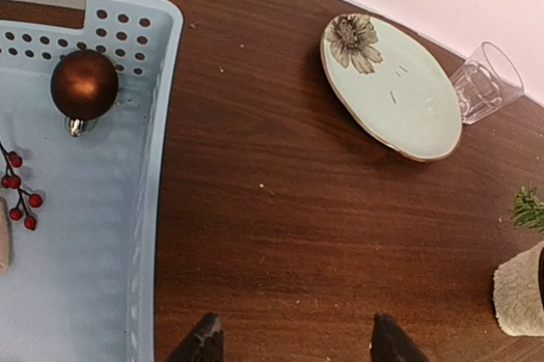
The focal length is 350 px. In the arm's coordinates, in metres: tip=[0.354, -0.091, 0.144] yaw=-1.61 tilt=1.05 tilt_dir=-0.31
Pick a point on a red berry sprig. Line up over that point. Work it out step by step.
Red berry sprig: pixel (11, 182)
Where the gripper would land: (210, 336)
Gap right in the image ≈ -0.141 m
Gap up in the image ≈ 0.067 m
Image right, in the arm's axes = (cos(yaw), sin(yaw)) = (cos(-1.61), sin(-1.61)) = (-0.039, -0.999)
Image up, in the arm's axes = (-sin(yaw), cos(yaw)) = (0.999, -0.039)
Move = gap right × image right + gap up × image up = -0.141 × (-0.039, -0.999) + 0.067 × (0.999, -0.039) = (0.072, 0.138) m
New position = tip + move = (0.354, -0.091) + (0.072, 0.138) = (0.426, 0.047) m
Length of the move = √(0.072² + 0.138²) = 0.156 m
Lined up already (within 0.02 m)? 0.156 ≥ 0.02, so no
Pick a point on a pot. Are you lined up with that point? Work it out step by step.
Pot: pixel (526, 311)
Where the gripper would land: (210, 336)
Gap right in the image ≈ 0.288 m
Gap up in the image ≈ 0.005 m
Image right, in the arm's axes = (cos(yaw), sin(yaw)) = (cos(-1.61), sin(-1.61)) = (-0.039, -0.999)
Image up, in the arm's axes = (-sin(yaw), cos(yaw)) = (0.999, -0.039)
Move = gap right × image right + gap up × image up = 0.288 × (-0.039, -0.999) + 0.005 × (0.999, -0.039) = (-0.006, -0.288) m
New position = tip + move = (0.354, -0.091) + (-0.006, -0.288) = (0.348, -0.379) m
Length of the move = √((-0.006)² + (-0.288)²) = 0.288 m
Lined up (within 0.02 m)? 0.288 ≥ 0.02, so no
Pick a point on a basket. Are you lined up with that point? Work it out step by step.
Basket: pixel (64, 321)
Where the gripper would land: (210, 336)
Gap right in the image ≈ -0.091 m
Gap up in the image ≈ -0.006 m (measured in the arm's xy plane; from this camera angle, the point appears above the landing spot)
Image right, in the arm's axes = (cos(yaw), sin(yaw)) = (cos(-1.61), sin(-1.61)) = (-0.039, -0.999)
Image up, in the arm's axes = (-sin(yaw), cos(yaw)) = (0.999, -0.039)
Move = gap right × image right + gap up × image up = -0.091 × (-0.039, -0.999) + (-0.006) × (0.999, -0.039) = (-0.002, 0.091) m
New position = tip + move = (0.354, -0.091) + (-0.002, 0.091) = (0.352, 0.000) m
Length of the move = √((-0.002)² + 0.091²) = 0.091 m
Lined up (within 0.02 m)? 0.091 ≥ 0.02, so no
